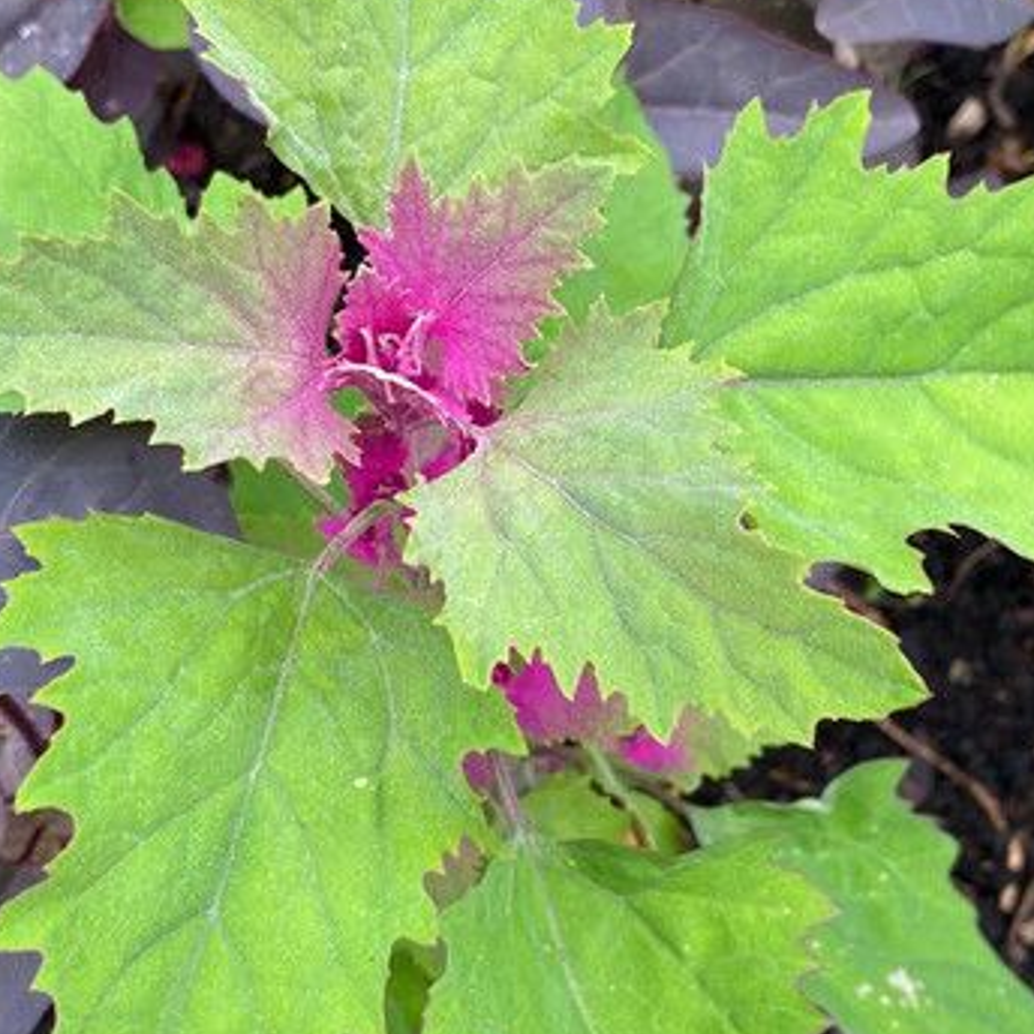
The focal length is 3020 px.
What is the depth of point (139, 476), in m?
0.379
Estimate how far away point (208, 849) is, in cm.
34.2
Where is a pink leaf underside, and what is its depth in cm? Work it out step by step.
Pixel: (464, 281)
Edge pixels: (362, 362), (581, 184)
Size in the image = sqrt((581 - 362)**2 + (362 - 184)**2) = 282 px
Real size ~ 3.2 cm
Distance from the camera = focal length * real size / size in the image = 3020 * 3.2 / 282 = 34.3 cm
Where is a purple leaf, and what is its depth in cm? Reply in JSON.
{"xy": [40, 491], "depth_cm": 37.8}
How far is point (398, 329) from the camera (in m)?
0.351
